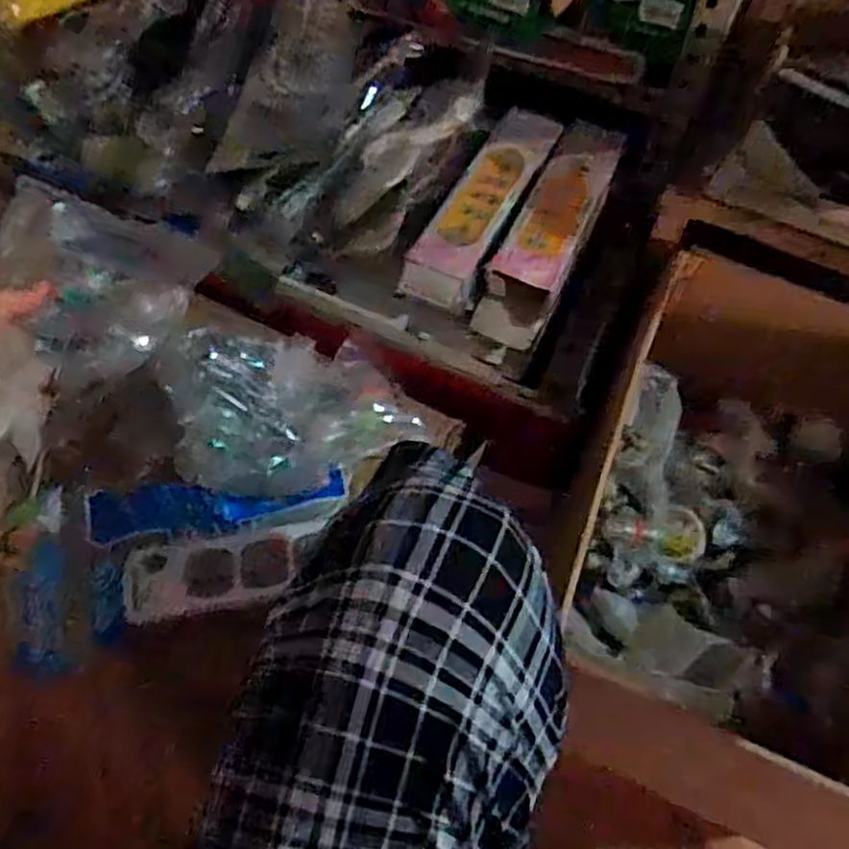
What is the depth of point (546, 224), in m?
0.637
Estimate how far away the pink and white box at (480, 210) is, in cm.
66.3
